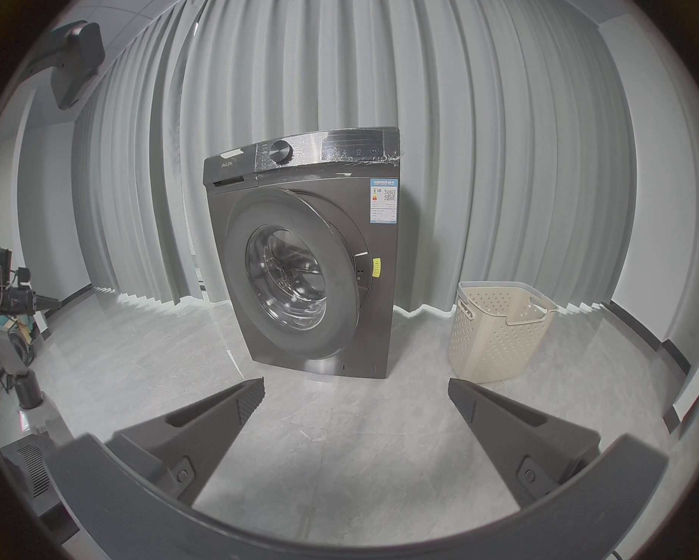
the camera and the basket seen at [487, 333] less than 100 cm apart? Return a boolean.
True

Is pixel [198, 133] in excess of 40 cm from the lens? Return a boolean.
True

distance camera pixel [490, 258]
Measure in centimetres.
98.1 cm

Which sits closer to the camera, pixel [182, 243] or pixel [335, 125], in this frame?
Pixel [335, 125]

